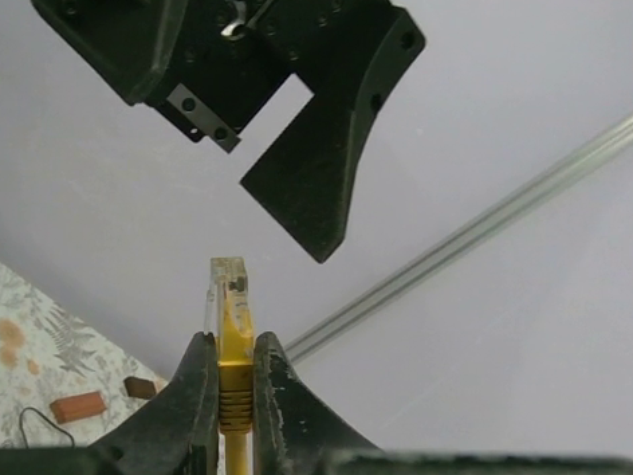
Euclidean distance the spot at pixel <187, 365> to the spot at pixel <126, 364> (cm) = 86.3
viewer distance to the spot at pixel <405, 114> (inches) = 34.0
